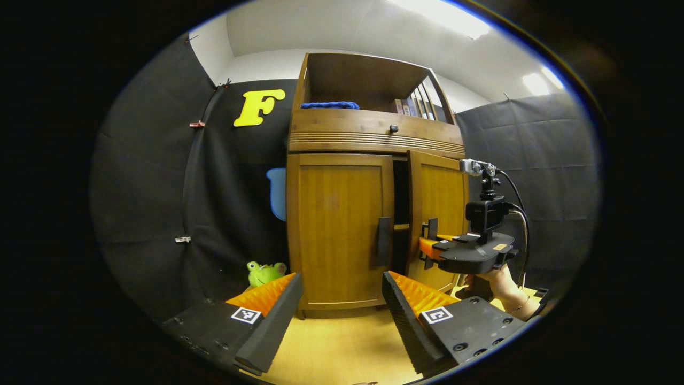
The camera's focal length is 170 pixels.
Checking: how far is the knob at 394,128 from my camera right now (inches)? It's about 17.2 inches away.
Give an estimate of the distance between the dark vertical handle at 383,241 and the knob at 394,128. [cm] 35.5 centimetres or so.
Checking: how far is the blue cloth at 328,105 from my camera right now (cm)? Approximately 49.4 centimetres.
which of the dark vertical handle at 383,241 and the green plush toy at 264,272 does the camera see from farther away The green plush toy is more distant.
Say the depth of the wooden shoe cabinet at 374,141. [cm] 44.7 centimetres or so.
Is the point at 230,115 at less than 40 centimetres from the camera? nope
